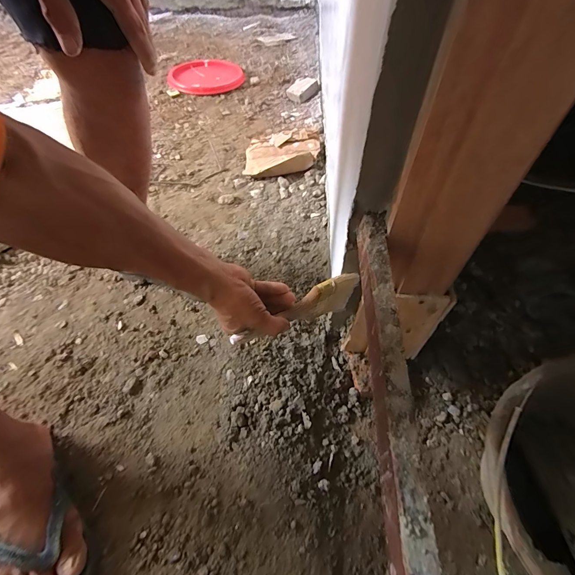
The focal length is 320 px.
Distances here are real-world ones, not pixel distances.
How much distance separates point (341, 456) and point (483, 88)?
1.701 feet

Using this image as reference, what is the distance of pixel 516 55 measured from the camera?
8.64 inches

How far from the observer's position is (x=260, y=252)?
0.76 metres

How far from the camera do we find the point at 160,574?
0.42 m

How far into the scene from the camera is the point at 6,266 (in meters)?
0.75

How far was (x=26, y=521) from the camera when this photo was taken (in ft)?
1.31

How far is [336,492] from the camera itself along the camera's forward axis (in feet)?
1.60

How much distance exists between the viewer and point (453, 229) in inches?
13.06

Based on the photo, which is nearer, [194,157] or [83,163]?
[83,163]

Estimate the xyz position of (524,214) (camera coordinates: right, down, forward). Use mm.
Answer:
(649, -201, 868)

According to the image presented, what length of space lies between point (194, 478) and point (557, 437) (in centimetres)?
53.4

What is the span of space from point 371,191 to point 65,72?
0.39 m

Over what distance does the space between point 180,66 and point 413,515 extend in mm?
1694

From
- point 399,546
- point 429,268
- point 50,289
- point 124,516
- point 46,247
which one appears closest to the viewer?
point 399,546

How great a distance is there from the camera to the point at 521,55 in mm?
219

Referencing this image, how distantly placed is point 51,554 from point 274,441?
0.31m

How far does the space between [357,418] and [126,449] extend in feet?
1.27

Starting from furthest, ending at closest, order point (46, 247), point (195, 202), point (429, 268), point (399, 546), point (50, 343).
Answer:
point (195, 202), point (50, 343), point (429, 268), point (46, 247), point (399, 546)

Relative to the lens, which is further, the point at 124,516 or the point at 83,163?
the point at 124,516

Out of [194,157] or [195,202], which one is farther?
[194,157]

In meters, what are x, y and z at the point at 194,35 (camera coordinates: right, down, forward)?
(-0.481, -1.311, 1.682)

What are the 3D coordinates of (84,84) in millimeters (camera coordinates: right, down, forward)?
(-249, -248, 396)

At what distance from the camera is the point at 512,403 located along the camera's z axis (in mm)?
367
